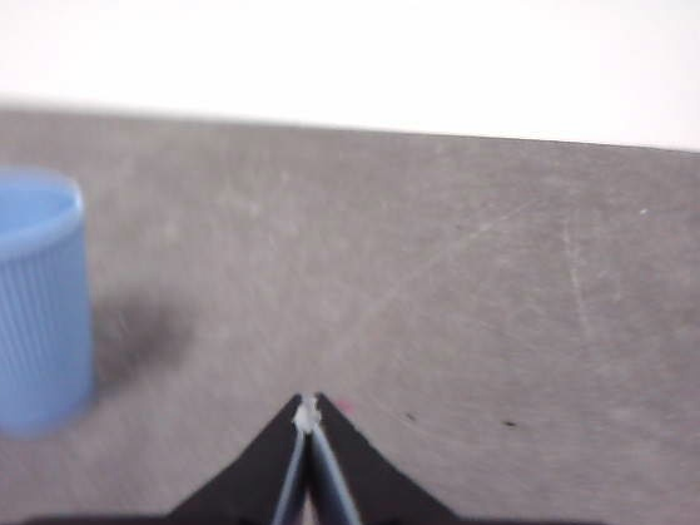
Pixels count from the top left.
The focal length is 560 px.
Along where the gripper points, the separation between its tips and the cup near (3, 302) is 10.5 centimetres.
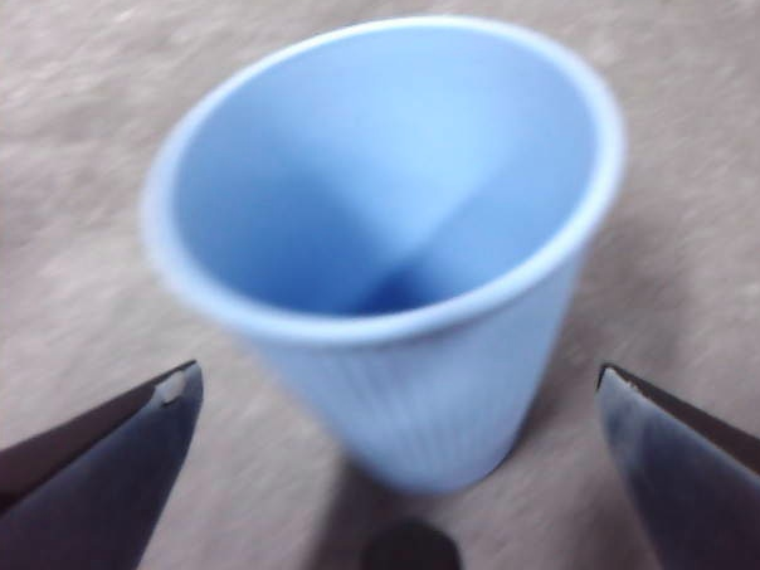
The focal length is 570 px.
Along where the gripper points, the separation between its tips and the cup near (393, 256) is 4.7 centimetres.
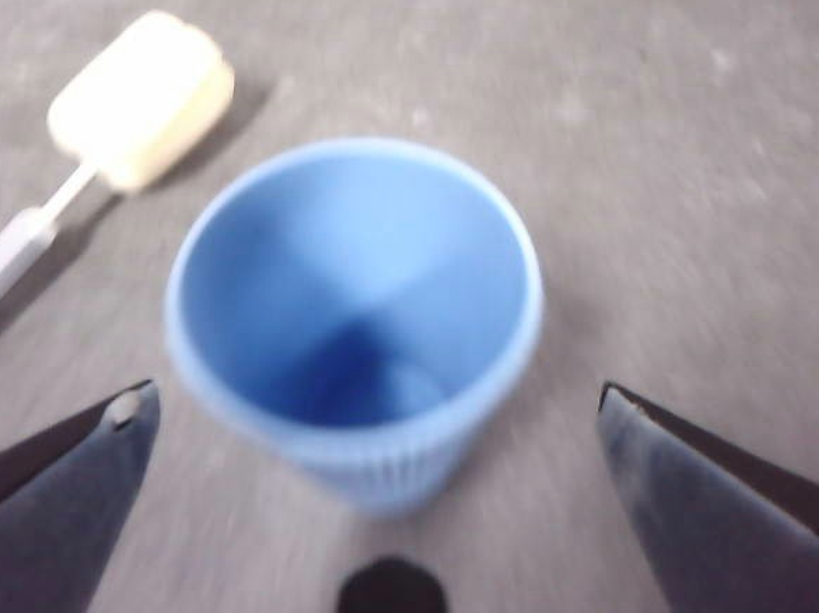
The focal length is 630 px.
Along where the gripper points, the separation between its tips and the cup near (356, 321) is 6.6 centimetres.
